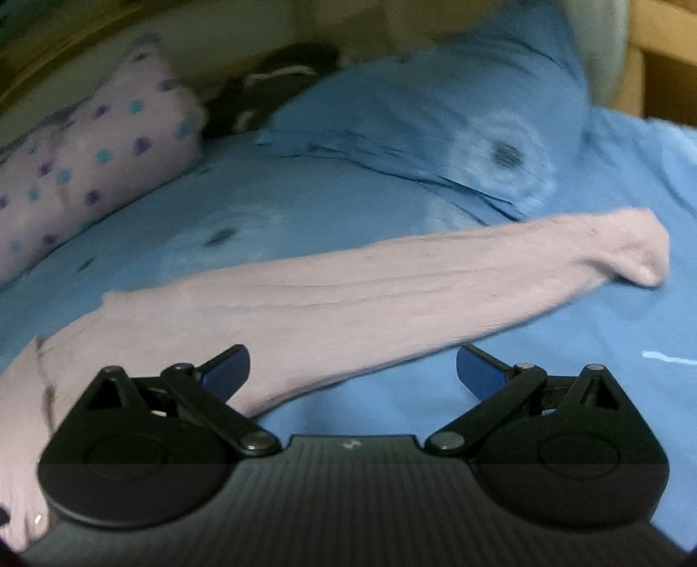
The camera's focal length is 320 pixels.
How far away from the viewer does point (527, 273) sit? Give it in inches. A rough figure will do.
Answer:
around 8 in
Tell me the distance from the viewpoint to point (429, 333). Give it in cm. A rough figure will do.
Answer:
around 20 cm
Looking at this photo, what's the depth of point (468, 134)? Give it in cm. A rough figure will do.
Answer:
around 32 cm
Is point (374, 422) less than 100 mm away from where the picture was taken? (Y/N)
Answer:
N
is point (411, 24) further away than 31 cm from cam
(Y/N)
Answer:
Y
